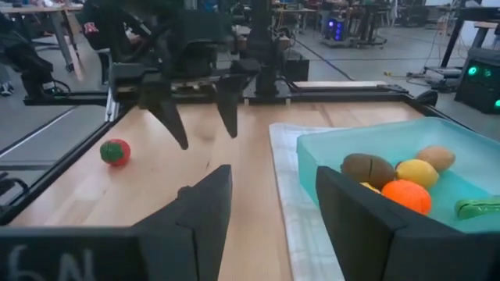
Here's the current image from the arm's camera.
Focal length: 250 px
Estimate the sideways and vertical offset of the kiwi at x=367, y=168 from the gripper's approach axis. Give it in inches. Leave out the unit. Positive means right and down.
+5.6, +3.7
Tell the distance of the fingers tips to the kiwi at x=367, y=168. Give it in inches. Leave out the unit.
10.2
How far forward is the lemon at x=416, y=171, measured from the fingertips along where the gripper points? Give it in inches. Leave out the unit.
7.7
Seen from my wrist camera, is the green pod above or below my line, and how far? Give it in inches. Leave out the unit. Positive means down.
+4.5
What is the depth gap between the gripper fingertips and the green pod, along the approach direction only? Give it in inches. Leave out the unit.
5.4
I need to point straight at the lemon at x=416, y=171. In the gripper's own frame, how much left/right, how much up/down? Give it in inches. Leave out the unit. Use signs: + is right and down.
+8.2, +4.0
